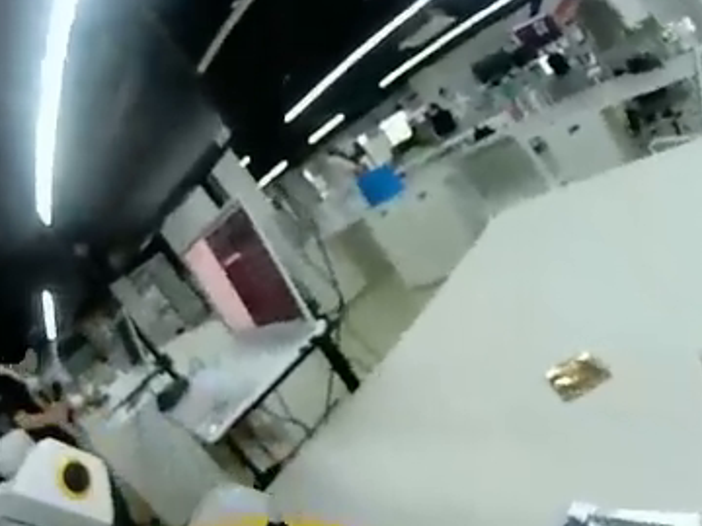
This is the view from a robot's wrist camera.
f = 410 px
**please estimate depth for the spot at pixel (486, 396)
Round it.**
0.5m

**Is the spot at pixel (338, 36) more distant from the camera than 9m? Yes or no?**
No

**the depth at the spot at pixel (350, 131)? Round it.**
5.3m

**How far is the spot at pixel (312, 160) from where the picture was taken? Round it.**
5.3m

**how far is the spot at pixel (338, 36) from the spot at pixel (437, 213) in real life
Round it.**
2.7m

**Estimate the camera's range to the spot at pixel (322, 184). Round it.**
5.2m

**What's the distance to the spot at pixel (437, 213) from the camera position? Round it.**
2.7m

